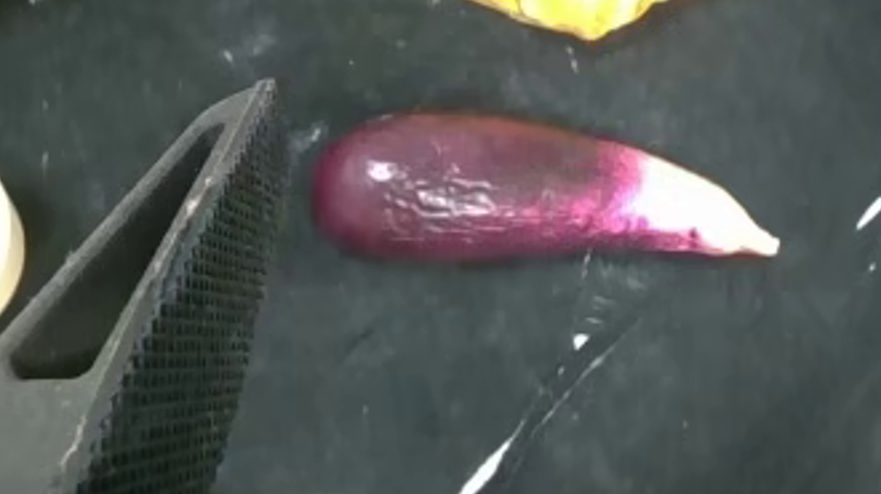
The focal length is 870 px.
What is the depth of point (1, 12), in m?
0.249
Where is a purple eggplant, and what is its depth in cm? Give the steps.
Position in the image: (529, 193)
Opposite edges: (545, 126), (545, 255)
Size in pixels = 255 - 126 = 129 px
Real size ≈ 4.0 cm
Depth = focal length × real size / size in pixels = 870 × 4.0 / 129 = 27.0 cm
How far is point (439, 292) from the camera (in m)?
0.277
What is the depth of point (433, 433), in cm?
26.2
